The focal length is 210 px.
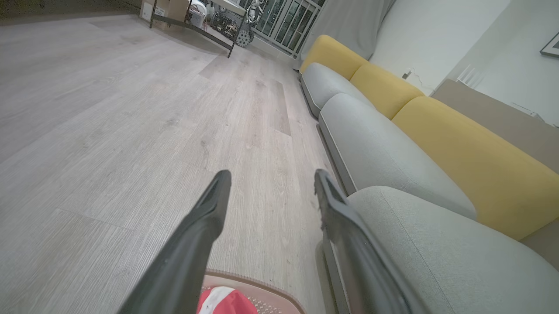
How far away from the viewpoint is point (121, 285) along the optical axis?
43.8 centimetres

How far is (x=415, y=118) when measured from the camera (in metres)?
1.662

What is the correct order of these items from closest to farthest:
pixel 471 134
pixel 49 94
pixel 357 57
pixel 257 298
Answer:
pixel 257 298, pixel 49 94, pixel 471 134, pixel 357 57

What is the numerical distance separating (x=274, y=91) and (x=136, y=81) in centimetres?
119.3

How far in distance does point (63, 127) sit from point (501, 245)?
1514 mm

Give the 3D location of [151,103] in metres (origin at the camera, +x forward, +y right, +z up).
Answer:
(0.978, -0.584, 0.213)

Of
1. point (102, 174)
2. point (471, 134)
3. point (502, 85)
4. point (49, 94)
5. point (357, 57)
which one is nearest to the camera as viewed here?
point (102, 174)

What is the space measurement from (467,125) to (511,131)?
30.5 centimetres

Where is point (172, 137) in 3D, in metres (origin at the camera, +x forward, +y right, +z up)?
(0.872, -0.431, 0.051)

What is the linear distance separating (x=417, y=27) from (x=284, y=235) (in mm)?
3024

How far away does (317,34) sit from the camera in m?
3.310

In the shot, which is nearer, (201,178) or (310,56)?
(201,178)

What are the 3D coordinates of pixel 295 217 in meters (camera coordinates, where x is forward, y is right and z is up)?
(0.855, 0.072, -0.274)

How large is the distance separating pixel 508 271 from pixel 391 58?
283.9cm

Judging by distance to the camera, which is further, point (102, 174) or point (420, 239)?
point (102, 174)

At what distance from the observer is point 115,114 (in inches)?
32.05

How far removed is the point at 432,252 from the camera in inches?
18.34

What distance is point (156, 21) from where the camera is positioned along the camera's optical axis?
1811 millimetres

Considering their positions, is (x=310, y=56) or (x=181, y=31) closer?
(x=181, y=31)

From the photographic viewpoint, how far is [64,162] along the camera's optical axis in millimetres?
577

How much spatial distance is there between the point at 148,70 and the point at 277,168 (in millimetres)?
919

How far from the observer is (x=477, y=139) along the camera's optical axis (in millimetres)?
1193

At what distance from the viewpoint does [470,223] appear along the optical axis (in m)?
0.695
